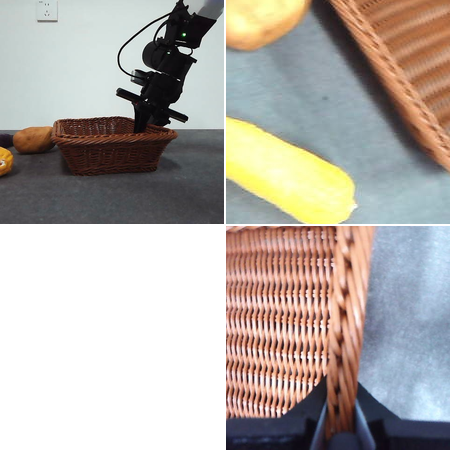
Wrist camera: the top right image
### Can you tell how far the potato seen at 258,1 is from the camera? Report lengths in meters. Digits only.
0.348

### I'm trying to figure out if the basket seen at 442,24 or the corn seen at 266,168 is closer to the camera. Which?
corn

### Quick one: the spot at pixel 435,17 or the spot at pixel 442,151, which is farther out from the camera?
spot at pixel 435,17

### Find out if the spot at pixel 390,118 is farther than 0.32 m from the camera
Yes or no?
Yes

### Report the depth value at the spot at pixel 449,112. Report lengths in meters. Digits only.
0.415

